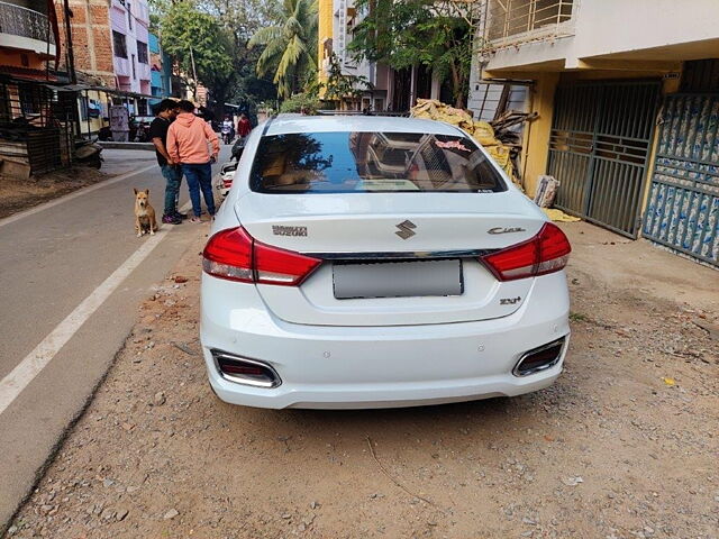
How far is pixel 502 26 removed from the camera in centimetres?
1055

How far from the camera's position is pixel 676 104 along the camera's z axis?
23.7ft

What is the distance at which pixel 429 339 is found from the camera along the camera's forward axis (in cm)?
265

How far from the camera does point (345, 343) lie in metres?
2.60

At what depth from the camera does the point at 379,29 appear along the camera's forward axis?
13.2 metres

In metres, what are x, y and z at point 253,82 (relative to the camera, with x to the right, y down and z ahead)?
(-10.14, -17.86, 56.53)

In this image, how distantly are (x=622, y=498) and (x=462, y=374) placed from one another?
92 cm

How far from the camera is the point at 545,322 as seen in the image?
9.32 ft

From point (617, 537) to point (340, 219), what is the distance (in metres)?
1.77

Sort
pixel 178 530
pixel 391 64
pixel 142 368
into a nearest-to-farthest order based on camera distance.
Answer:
pixel 178 530 → pixel 142 368 → pixel 391 64

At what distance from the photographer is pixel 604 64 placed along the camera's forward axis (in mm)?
7426

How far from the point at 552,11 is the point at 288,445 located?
33.1ft

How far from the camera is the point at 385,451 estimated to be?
9.98 ft

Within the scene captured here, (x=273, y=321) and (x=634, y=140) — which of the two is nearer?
(x=273, y=321)

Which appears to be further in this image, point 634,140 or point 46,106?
point 46,106

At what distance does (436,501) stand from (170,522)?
117 cm

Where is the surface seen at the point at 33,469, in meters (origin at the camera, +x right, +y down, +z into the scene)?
(-1.57, 0.97, 2.85)

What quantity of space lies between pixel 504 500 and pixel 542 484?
24 cm

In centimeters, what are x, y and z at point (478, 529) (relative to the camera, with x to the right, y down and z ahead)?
(50, 110, 251)

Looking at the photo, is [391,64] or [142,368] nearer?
[142,368]

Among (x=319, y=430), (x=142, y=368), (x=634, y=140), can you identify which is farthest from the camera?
(x=634, y=140)

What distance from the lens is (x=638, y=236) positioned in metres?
7.96

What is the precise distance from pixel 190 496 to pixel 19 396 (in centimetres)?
156
